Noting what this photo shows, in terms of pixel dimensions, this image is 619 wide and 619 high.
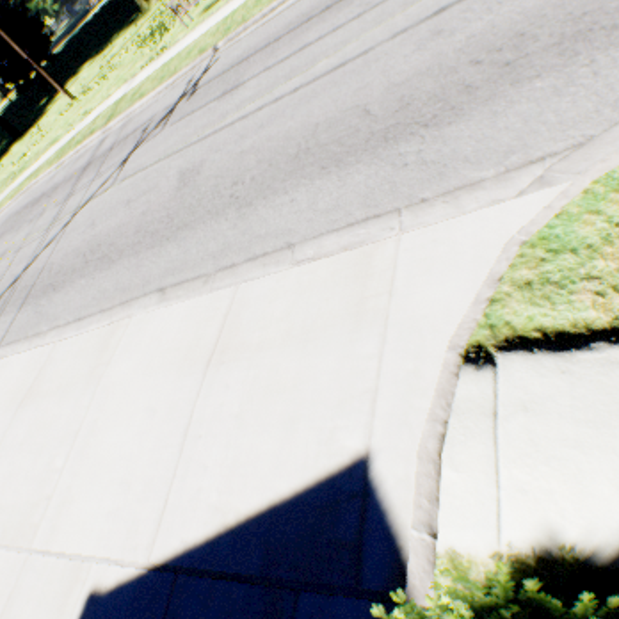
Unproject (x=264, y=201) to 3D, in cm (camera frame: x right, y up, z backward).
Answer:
(-66, 148, -765)

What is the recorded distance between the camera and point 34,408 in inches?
317

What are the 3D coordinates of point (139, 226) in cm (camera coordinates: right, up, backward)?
(-315, 154, -1005)

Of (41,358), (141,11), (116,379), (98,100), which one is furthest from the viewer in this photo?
(141,11)

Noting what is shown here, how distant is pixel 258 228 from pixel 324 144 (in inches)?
57.2

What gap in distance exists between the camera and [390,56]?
7.95 meters

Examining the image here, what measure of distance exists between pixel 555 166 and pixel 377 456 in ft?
9.12

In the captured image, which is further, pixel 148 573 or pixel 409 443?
pixel 148 573

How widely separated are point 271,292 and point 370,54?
172 inches

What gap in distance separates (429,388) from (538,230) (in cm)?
146

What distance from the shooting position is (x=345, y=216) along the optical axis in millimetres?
6283

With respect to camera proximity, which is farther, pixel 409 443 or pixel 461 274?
pixel 461 274

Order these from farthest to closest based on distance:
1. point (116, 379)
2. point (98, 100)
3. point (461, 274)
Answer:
point (98, 100) → point (116, 379) → point (461, 274)

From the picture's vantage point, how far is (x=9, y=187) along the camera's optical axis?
872 inches

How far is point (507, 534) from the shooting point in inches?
133

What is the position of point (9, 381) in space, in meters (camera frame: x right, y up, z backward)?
(-5.26, -1.25, -9.39)

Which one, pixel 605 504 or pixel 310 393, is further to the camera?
pixel 310 393

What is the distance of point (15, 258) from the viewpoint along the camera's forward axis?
1459 cm

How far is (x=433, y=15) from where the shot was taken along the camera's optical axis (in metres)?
7.89

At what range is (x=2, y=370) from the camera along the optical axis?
9914 mm

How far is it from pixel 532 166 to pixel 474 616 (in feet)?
11.8

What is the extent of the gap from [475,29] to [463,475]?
5.56 m

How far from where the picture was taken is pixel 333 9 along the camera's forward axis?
1061cm
